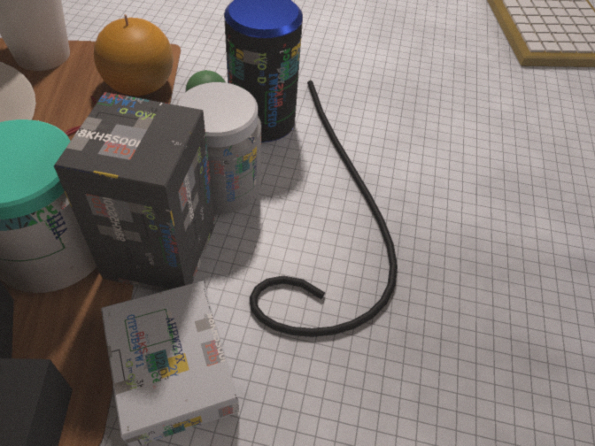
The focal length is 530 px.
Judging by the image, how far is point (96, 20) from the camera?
0.628m

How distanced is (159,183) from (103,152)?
0.044m

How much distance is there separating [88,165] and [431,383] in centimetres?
27.1

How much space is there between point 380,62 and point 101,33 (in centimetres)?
30.3

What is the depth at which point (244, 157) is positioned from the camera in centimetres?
40.8

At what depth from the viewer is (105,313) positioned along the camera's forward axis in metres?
0.358

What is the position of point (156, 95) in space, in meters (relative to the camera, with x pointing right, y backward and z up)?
(-0.147, -0.546, 0.133)

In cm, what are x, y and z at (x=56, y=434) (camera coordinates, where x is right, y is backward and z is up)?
(-15.0, -32.5, -13.1)

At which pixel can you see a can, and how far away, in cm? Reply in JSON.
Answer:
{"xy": [266, 58], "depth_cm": 43.6}

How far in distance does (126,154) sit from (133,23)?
0.243m

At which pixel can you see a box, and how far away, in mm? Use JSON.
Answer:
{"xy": [167, 364], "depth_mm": 338}

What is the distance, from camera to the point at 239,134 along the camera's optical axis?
0.389m

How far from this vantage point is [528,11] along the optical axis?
2.184ft

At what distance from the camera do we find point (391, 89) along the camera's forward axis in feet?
1.897

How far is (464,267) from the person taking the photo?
0.437 metres

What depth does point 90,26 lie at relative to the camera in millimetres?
620
